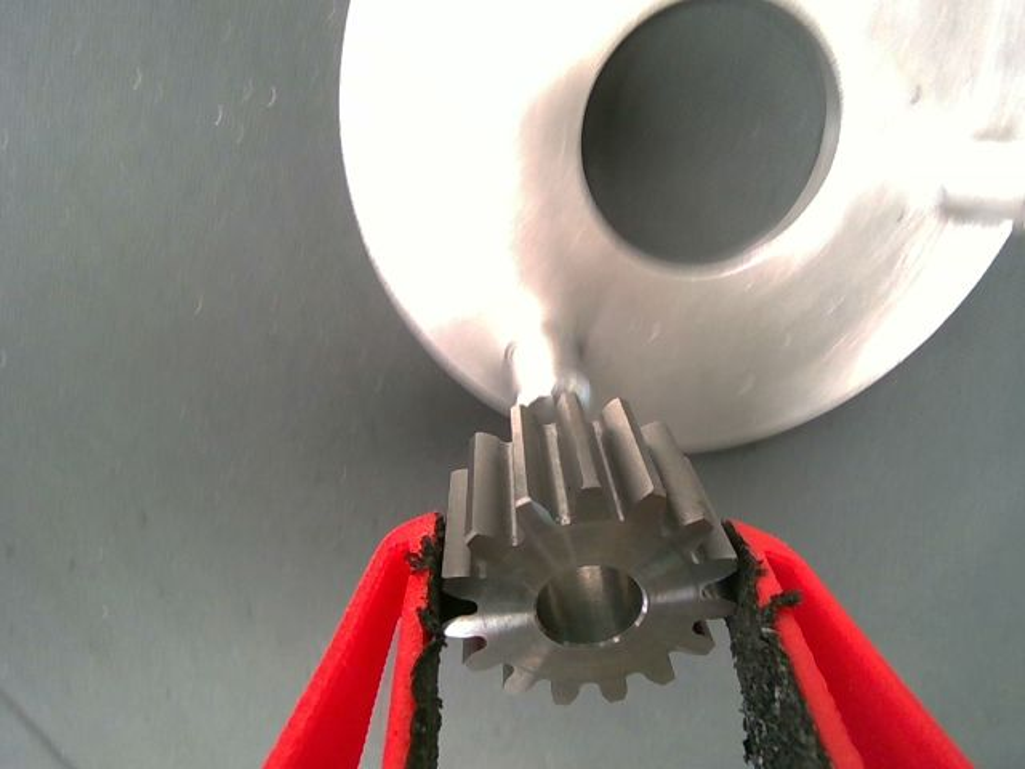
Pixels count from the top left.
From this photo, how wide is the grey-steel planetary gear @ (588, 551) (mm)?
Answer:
To fit around the grey-steel planetary gear @ (588, 551), the fingers should spread 39 mm.
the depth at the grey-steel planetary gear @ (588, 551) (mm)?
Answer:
From the viewpoint of this photo, the grey-steel planetary gear @ (588, 551) is 81 mm away.
